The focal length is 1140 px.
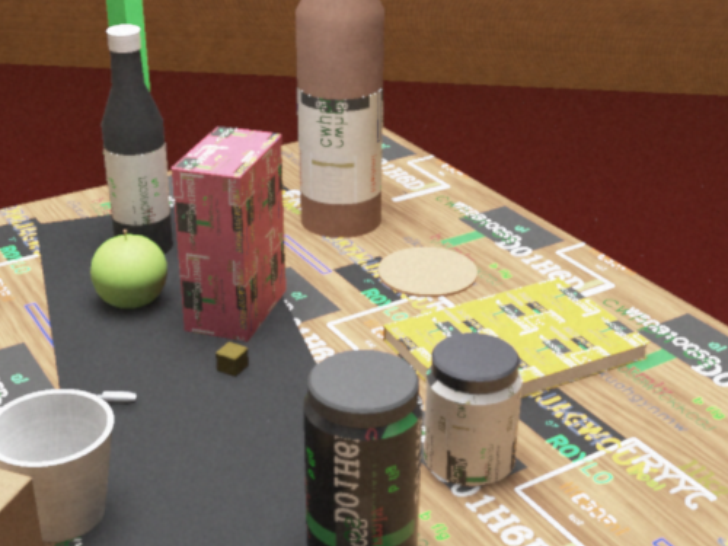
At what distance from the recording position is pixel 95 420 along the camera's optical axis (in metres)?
0.81

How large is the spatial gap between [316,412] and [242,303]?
30.5 centimetres

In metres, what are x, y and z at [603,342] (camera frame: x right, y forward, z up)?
(0.208, 0.994, -0.061)

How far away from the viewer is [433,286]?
1.10 metres

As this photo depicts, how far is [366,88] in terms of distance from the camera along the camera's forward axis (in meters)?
1.13

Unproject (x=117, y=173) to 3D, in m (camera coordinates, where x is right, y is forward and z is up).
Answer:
(-0.243, 1.112, 0.097)

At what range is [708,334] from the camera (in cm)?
103.9

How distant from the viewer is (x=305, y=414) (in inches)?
28.51

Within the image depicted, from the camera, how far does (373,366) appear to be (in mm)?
735

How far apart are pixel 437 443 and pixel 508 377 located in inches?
2.99

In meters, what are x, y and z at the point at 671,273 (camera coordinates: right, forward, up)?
(0.753, 2.800, 0.000)

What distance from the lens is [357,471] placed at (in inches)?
28.00

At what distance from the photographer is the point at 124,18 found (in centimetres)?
245.4

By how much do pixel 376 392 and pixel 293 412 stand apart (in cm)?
23.0

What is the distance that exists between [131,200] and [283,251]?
0.554ft

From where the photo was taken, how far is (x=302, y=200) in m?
1.21
